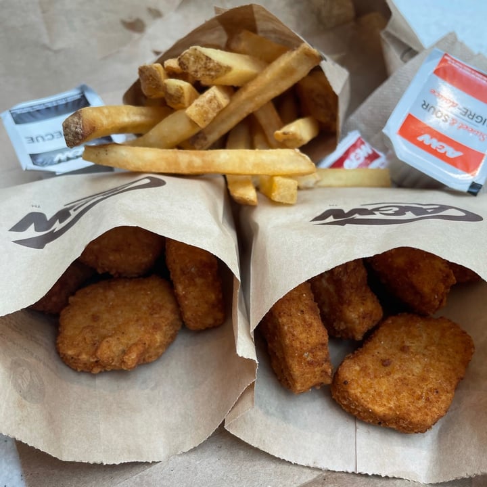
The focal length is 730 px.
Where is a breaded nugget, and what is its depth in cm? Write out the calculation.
Location: (404, 373)
Edges: (343, 408), (469, 336)
Size in the image = sqrt((469 - 343)**2 + (408 - 336)**2) = 145 px
Physical size ~ 5.2 cm
Distance from the camera = focal length * physical size / size in the image = 730 * 5.2 / 145 = 26.2 cm
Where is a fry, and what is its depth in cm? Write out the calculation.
Location: (200, 159)
Edges: (82, 155), (314, 166)
Size in the image = sqrt((314 - 82)**2 + (166 - 155)**2) = 232 px
Physical size ~ 8.5 cm
Distance from the camera = focal length * physical size / size in the image = 730 * 8.5 / 232 = 26.7 cm
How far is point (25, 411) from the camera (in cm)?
24.2
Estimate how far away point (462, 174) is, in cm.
29.1
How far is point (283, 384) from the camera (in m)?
0.270
